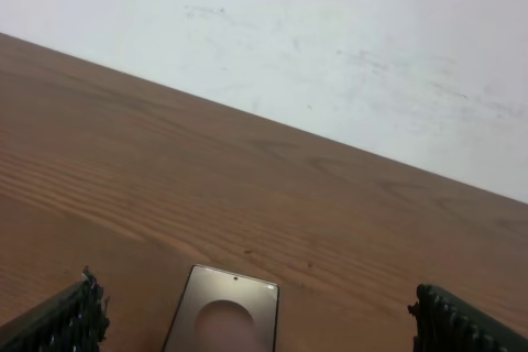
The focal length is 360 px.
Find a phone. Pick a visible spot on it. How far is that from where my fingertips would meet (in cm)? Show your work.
Where the fingertips would meet: at (265, 303), depth ≈ 9.5 cm
Phone: at (220, 340), depth ≈ 25.2 cm
Forward = object depth - fingertip depth = 25.2 - 9.5 = 15.7 cm
Right of the fingertips ≈ -3.3 cm
Down from the fingertips ≈ 8.2 cm
Straight-line distance = √(forward² + right² + down²) = √(15.7² + (-3.3)² + 8.2²) = 18.0 cm
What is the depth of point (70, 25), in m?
0.583
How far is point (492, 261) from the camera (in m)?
0.452
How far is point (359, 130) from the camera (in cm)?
61.6
